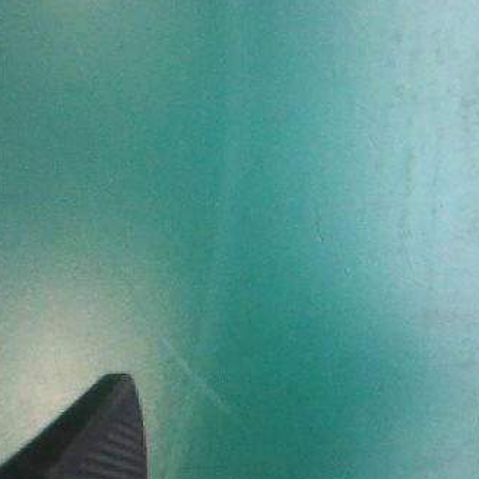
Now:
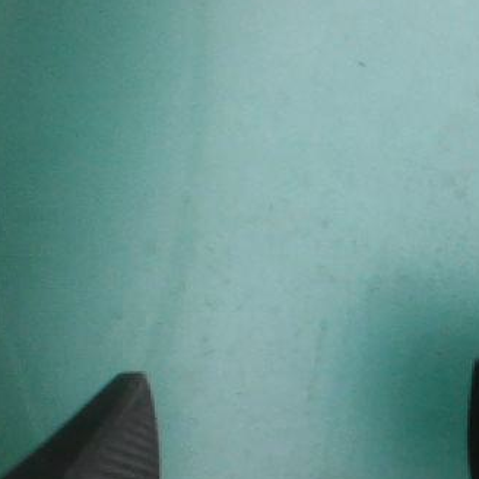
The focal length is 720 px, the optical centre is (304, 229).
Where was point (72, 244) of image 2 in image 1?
[121, 108]
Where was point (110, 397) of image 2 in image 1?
on the gripper
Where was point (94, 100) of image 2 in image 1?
out of view
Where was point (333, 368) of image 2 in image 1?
[421, 198]
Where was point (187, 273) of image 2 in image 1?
[241, 118]
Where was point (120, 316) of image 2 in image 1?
[178, 173]
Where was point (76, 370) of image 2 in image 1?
[143, 232]
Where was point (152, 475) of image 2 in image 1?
on the gripper
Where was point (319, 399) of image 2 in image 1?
[406, 234]
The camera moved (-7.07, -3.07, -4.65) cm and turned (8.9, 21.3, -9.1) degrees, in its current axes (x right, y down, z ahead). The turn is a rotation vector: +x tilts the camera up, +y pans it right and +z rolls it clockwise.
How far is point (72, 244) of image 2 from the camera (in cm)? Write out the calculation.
Same point in image 1: (121, 108)
Lens distortion: small
Corrected for the turn = (121, 108) rotated by (-8.9, -21.3, 9.1) degrees = (-185, 155)
Parallax in x = -185 - 72 = -257 px
Pixels from centre = -185 - 304 = -489 px
Depth = (focal length × move right - pixels from centre × move ahead) / parallax = (720 × (-7.07) - (-489) × (-4.65)) / (-257) = (-5090.4 - 2273.85) / (-257) = -7364.25 / (-257) = 28.7 cm
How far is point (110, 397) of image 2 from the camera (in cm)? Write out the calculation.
Same point in image 1: it moves with the camera, so can't triangulate
Estimated depth ≈ 10.6 cm
